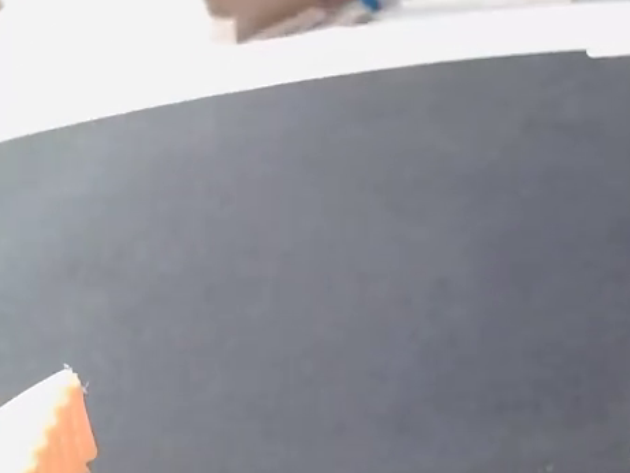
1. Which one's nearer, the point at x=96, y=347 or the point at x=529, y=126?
The point at x=96, y=347
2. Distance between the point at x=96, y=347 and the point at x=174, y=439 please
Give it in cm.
13.0 cm
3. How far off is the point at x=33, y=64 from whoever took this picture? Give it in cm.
360.7 cm
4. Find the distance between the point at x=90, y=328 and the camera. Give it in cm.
59.0 cm
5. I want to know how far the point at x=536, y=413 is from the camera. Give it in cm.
43.5 cm
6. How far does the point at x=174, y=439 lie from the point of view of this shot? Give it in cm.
48.0 cm
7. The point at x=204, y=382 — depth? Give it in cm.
51.8 cm
